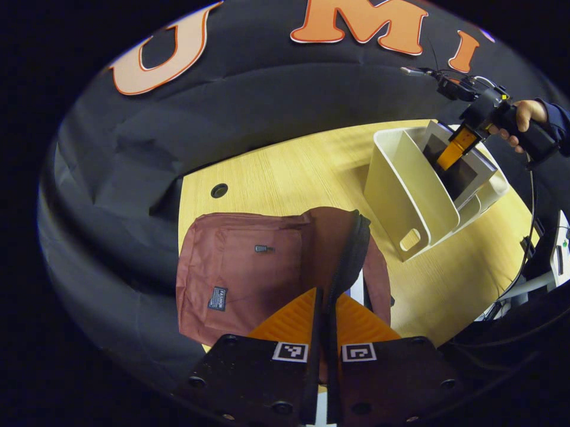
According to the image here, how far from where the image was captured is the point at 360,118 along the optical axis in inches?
21.65

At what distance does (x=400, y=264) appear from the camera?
34.8 cm

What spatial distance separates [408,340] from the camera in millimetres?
53

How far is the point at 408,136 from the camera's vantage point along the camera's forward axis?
300mm

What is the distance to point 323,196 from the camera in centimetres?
47.9

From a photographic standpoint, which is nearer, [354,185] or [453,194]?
[453,194]

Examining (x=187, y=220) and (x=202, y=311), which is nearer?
(x=202, y=311)

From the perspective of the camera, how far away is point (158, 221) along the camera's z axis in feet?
1.722

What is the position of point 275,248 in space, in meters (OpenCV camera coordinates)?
(-0.018, 0.073, 0.347)

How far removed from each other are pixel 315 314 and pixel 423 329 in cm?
38.6

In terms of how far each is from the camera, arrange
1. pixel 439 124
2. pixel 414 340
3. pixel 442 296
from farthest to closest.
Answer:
pixel 442 296 → pixel 439 124 → pixel 414 340

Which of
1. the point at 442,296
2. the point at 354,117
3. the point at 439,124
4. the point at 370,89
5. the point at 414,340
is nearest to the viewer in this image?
the point at 414,340

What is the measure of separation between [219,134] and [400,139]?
47.1cm

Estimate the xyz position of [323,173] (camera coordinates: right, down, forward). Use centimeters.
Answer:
(10.6, -13.0, 51.9)

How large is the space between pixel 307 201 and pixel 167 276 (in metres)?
0.573

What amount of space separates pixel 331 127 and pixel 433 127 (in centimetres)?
38.4

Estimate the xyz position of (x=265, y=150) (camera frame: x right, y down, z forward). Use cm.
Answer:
(-7.4, -24.0, 61.3)

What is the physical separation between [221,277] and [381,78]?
0.693 m

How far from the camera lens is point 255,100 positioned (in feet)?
1.309

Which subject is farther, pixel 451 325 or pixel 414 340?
pixel 451 325

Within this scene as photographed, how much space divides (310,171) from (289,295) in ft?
1.266

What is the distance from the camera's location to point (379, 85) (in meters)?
0.389

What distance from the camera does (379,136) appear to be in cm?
31.0
